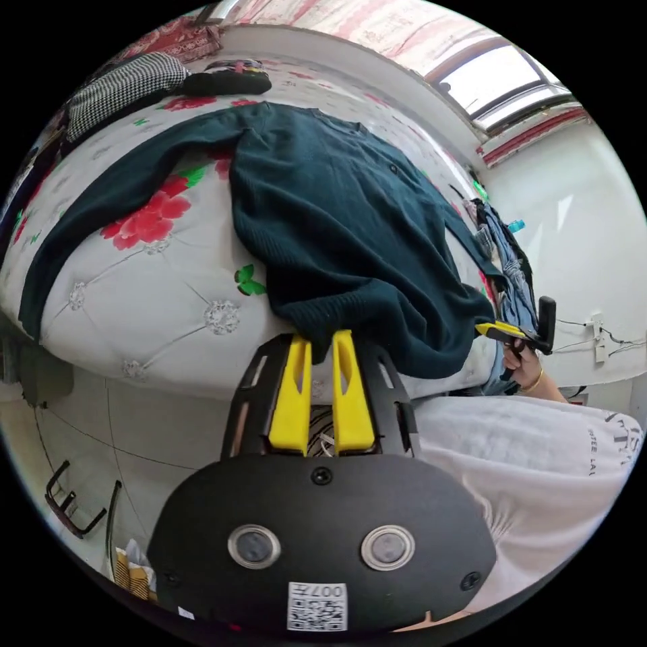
How far off is the surface at (245,265) from whoever took this picture?
17.0 centimeters
What is the depth value of the surface at (168,328)?
13.4 centimeters
Looking at this photo, what's the depth of the surface at (377,211)?
26.0 centimeters
Tell me the distance from the viewpoint to the surface at (189,227).
15.2 centimeters
What distance is the surface at (240,349) from the camera at?
15.8 centimeters
Does the camera see the surface at (364,192) from a shorter distance than the surface at (460,215)?
yes
